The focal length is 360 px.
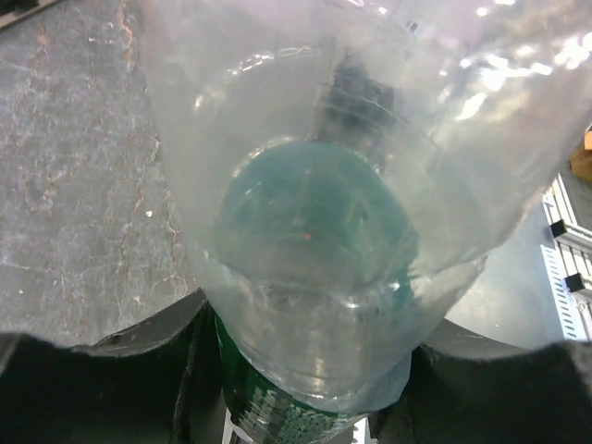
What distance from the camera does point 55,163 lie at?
392mm

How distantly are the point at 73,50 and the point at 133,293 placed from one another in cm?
35.3

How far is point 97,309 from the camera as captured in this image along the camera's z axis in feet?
1.109

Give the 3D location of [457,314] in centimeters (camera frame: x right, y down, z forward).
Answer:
(21.5, 12.6, 49.6)

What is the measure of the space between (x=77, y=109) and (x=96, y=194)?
125 mm

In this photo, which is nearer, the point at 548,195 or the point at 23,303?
the point at 23,303

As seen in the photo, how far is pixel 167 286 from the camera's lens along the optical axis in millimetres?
373

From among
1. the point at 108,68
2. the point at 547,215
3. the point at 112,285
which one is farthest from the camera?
the point at 547,215

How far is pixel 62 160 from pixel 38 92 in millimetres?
105

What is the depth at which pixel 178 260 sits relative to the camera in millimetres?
391

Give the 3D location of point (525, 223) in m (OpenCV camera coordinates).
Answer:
(0.416, 0.000, 0.666)

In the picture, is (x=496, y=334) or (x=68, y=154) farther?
(x=496, y=334)

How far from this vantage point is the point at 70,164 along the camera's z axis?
0.398 meters

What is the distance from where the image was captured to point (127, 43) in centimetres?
52.1

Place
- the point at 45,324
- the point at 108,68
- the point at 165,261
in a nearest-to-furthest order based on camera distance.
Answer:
the point at 45,324
the point at 165,261
the point at 108,68

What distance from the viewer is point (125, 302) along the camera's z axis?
0.351 metres

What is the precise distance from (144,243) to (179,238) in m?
0.037

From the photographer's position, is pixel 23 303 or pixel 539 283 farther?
pixel 539 283

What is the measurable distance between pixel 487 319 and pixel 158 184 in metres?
0.480

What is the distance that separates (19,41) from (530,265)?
821mm

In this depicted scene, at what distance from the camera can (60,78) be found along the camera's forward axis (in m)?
0.449

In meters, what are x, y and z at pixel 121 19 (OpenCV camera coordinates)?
(-0.271, -0.307, 0.540)

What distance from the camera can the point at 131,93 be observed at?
0.479 metres
